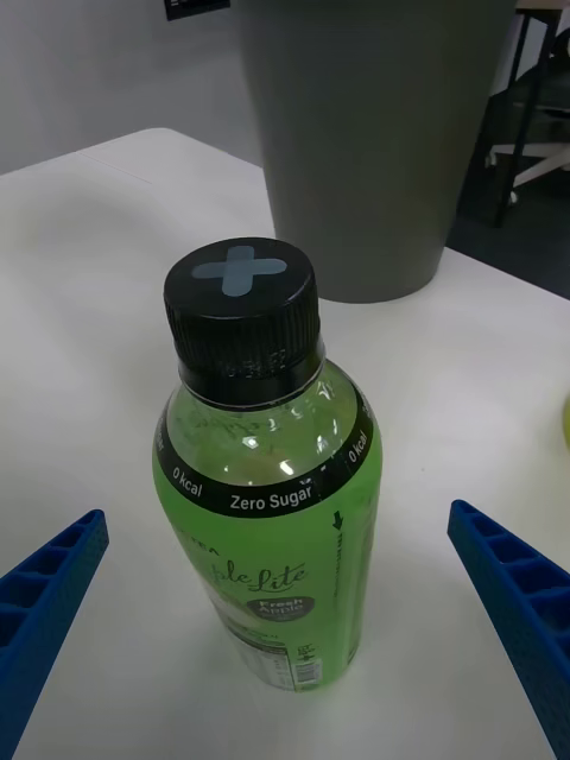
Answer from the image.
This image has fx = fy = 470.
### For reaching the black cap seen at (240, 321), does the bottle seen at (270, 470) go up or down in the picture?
Up

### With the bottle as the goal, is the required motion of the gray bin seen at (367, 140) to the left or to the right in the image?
Left

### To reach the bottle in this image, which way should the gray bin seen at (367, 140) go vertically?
Down

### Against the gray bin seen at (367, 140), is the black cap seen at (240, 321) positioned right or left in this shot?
Left

